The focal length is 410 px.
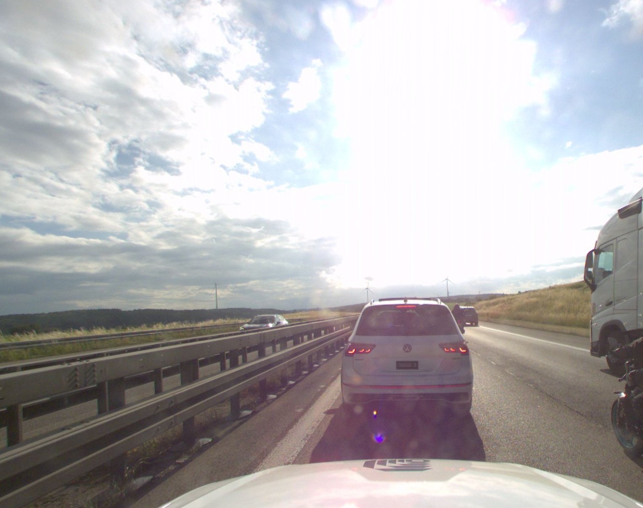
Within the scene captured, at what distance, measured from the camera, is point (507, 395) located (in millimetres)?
6143

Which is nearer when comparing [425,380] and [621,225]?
[425,380]

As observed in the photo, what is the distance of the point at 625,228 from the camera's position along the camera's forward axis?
7.72m

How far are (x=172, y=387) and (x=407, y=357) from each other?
269 centimetres

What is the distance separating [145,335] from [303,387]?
74.2 feet

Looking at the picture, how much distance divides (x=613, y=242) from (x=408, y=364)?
6.48 metres

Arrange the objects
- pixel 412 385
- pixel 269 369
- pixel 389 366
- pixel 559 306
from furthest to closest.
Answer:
pixel 559 306 → pixel 269 369 → pixel 389 366 → pixel 412 385

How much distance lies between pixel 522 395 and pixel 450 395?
8.20ft

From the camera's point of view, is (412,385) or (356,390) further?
(356,390)

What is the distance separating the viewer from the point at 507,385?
7.00 metres

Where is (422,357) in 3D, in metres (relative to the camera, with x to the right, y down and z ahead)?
(1.30, 1.30, 4.94)

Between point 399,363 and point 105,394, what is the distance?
121 inches

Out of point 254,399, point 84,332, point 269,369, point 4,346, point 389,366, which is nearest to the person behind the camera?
point 389,366

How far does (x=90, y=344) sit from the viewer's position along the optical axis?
2315 centimetres

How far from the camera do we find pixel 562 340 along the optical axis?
53.7ft

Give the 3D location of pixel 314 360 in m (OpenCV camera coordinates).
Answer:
(-0.17, 3.50, 13.35)

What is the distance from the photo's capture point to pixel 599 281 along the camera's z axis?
849cm

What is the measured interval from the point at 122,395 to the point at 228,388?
145 centimetres

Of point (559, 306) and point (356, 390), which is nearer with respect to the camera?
point (356, 390)

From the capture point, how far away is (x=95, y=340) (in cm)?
2374

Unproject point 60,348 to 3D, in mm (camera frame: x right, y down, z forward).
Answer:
(-12092, 4634, 21394)

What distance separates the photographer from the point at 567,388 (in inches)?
254

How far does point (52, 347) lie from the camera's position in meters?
21.2
